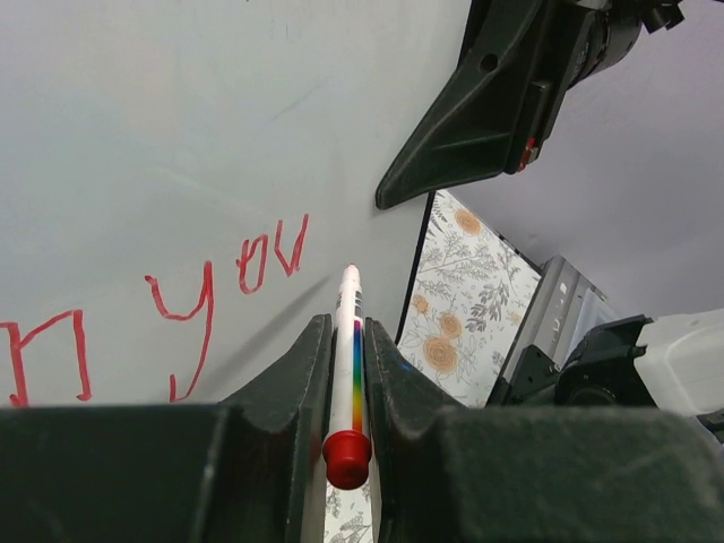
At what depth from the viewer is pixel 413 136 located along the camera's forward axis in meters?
0.220

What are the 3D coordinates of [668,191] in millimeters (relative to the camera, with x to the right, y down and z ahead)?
(372, -99, 518)

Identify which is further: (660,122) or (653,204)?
(653,204)

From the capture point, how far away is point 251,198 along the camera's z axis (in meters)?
0.177

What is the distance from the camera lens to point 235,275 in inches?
7.46

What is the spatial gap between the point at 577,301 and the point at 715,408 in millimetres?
327

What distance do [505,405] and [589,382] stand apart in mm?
108

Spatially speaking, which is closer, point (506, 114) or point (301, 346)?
point (301, 346)

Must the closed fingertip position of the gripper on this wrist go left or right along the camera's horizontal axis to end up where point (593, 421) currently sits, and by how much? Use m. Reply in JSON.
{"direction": "right", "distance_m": 0.020}

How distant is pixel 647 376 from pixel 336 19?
308mm

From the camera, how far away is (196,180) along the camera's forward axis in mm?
157

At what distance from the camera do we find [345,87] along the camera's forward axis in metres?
0.180

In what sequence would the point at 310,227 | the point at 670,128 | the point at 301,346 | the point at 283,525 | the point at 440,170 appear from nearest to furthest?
1. the point at 283,525
2. the point at 301,346
3. the point at 310,227
4. the point at 440,170
5. the point at 670,128

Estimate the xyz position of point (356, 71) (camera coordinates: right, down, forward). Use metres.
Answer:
(0.002, -0.082, 0.179)

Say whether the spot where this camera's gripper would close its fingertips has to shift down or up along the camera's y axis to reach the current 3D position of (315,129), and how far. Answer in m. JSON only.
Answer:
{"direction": "up", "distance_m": 0.077}

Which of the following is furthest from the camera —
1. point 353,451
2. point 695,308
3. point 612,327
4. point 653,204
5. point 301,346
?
point 695,308

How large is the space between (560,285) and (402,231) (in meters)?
0.423

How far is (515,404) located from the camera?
1.433 feet

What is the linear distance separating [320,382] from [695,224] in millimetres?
602

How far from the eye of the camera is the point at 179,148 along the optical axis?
147 millimetres

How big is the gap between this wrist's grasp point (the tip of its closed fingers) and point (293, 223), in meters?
0.071

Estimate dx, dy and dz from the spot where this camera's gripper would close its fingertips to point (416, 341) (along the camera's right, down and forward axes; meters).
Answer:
(0.064, 0.046, 0.286)

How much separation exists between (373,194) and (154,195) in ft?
0.375

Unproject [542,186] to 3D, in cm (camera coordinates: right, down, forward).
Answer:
(25.3, -12.0, 58.9)

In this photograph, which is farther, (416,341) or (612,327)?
(416,341)

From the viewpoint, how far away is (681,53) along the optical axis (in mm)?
442

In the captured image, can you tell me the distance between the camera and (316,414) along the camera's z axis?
3.20 inches
